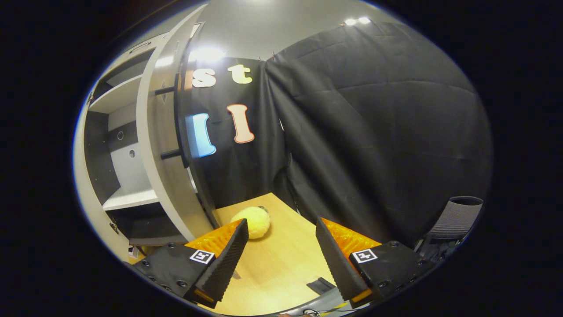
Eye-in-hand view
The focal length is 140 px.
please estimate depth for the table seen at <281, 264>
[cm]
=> 38 cm
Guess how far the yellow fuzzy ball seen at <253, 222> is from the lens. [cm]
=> 50 cm
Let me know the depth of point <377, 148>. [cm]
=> 54 cm
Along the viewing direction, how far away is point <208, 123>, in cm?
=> 73 cm
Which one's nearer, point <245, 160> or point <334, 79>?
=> point <334, 79>
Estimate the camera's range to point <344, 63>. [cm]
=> 51 cm
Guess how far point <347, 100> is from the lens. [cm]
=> 59 cm
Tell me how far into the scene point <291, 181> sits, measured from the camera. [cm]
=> 103 cm
